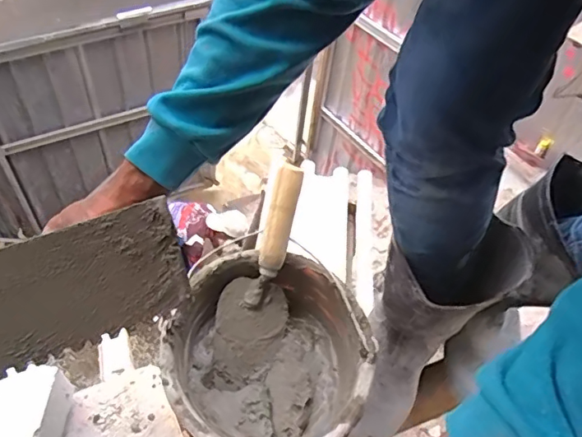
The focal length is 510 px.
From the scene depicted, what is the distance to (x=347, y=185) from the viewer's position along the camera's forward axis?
88.18 inches

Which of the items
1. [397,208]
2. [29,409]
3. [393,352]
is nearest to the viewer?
[397,208]

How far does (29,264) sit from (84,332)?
7.8cm

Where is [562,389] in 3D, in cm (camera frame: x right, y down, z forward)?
(15.3, 10.0, 32.7)

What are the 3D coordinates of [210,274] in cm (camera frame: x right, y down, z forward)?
(-10.3, 6.9, 61.6)

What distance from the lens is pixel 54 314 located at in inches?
14.78

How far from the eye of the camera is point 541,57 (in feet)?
1.21

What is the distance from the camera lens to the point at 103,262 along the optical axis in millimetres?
382

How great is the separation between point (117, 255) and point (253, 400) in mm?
293

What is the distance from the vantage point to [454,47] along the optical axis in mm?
350

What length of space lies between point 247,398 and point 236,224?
7.681 ft

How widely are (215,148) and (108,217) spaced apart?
0.342ft

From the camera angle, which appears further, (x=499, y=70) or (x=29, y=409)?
(x=29, y=409)

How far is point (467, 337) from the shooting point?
70.8 cm

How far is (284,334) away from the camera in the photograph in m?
0.65

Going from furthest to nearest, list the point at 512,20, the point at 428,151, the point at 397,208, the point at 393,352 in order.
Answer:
1. the point at 393,352
2. the point at 397,208
3. the point at 428,151
4. the point at 512,20

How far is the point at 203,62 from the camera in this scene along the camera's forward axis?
15.28 inches

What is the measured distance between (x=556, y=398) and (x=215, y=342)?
39.1 centimetres

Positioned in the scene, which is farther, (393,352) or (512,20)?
(393,352)

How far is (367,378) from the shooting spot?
1.834 ft

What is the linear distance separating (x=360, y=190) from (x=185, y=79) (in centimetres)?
188.5

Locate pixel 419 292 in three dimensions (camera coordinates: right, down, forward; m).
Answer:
(0.119, 0.073, 0.523)

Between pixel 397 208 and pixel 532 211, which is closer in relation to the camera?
pixel 397 208
